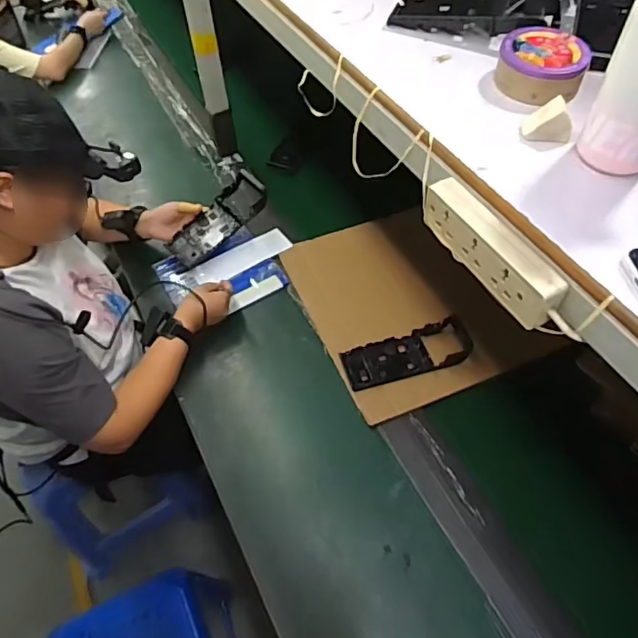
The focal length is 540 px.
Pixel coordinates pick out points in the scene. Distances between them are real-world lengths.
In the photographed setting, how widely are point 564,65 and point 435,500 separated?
0.601m

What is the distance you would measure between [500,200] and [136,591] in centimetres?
96.2

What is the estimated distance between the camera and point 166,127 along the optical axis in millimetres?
1409

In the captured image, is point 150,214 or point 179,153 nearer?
point 150,214

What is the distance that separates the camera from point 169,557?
1411mm

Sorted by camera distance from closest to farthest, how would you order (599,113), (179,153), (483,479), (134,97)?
(599,113) → (483,479) → (179,153) → (134,97)

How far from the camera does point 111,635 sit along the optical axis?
39.49 inches

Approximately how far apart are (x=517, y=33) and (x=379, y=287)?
0.498 meters

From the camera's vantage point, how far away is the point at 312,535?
794 mm

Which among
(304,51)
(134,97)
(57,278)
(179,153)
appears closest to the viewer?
(304,51)

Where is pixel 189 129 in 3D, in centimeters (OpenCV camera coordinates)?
(-33.3, -49.0, 138.2)

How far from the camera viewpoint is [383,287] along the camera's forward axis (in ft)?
3.321

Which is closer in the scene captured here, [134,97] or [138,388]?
[138,388]

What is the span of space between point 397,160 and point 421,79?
0.359 ft

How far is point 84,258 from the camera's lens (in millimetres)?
1010

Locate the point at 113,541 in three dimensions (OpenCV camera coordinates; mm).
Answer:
(-525, 568, 1401)

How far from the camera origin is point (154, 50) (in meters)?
1.655

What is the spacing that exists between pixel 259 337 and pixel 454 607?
530 mm

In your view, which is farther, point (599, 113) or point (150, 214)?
point (150, 214)

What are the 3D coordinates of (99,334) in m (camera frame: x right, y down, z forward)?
(-0.376, 0.025, 0.931)

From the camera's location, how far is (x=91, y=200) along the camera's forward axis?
3.703 ft

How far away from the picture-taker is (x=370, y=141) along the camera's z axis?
669mm

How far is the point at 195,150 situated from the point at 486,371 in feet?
2.910
